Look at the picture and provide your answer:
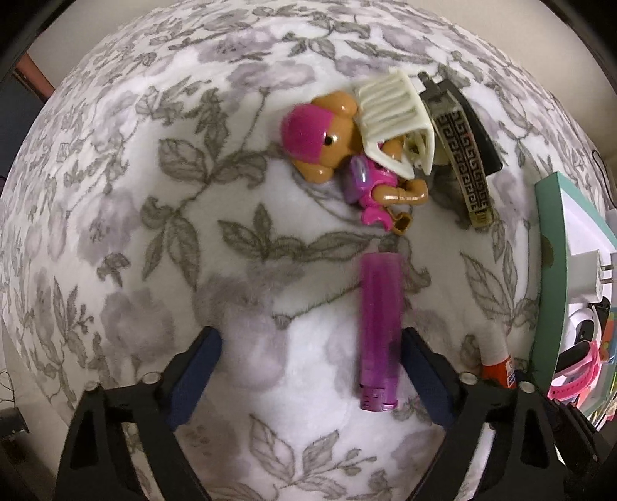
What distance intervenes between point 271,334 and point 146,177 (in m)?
0.129

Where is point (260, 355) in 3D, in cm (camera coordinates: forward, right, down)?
(11.1, -2.3, 4.5)

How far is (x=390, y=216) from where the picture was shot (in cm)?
10.6

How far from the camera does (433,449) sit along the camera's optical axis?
10.2cm

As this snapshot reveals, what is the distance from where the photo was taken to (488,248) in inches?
4.65

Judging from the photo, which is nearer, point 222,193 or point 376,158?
point 376,158

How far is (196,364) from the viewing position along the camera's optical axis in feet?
0.264

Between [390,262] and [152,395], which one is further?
[390,262]

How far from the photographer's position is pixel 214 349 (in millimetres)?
100

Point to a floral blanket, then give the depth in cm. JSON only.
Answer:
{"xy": [162, 216], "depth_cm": 12.0}

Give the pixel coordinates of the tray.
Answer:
(550, 269)

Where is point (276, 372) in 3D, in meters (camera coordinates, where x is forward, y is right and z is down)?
(0.110, -0.016, 0.054)

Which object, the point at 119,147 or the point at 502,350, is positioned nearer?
the point at 502,350

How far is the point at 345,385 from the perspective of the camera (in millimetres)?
109

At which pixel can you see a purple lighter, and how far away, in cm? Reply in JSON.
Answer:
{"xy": [380, 327], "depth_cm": 10.5}

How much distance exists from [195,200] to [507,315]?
0.209 m

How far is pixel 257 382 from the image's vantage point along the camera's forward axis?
10.9cm

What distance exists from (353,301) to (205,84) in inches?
7.49

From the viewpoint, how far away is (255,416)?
0.106 meters

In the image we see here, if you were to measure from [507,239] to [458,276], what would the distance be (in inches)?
2.20
